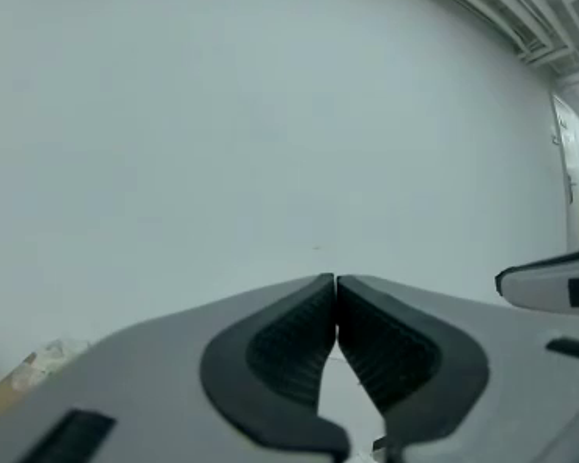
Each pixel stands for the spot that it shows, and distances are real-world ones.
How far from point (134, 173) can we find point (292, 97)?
0.593m

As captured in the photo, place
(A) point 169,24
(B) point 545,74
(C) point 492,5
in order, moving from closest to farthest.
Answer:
(A) point 169,24
(C) point 492,5
(B) point 545,74

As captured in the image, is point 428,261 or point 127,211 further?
point 428,261

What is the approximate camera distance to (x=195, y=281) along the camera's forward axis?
0.750m

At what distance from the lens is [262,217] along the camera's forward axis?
78.3 cm

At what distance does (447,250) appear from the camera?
0.996m

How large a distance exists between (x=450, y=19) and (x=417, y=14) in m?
0.394

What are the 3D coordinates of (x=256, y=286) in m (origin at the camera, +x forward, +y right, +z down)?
(0.795, -0.107, 0.178)

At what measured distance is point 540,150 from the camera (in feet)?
4.239

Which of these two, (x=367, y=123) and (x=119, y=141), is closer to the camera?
(x=119, y=141)

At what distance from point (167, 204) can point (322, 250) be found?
20.60 inches

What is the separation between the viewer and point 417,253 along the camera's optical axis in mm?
948

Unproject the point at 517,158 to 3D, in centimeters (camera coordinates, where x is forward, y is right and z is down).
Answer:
(116.7, 164.6, -43.3)

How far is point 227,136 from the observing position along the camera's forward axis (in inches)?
28.81

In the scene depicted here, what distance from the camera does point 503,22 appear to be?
0.864 metres

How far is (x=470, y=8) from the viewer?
96.2 centimetres

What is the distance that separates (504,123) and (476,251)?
100.2cm

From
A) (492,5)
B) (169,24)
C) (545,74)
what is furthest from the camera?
(545,74)

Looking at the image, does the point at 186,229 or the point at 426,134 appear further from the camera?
the point at 426,134

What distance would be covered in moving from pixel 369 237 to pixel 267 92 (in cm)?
66.5

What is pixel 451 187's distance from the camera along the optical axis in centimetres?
98.7

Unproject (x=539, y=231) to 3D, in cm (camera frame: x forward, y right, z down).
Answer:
(129.8, 196.5, 15.0)

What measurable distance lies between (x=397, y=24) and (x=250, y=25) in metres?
0.821
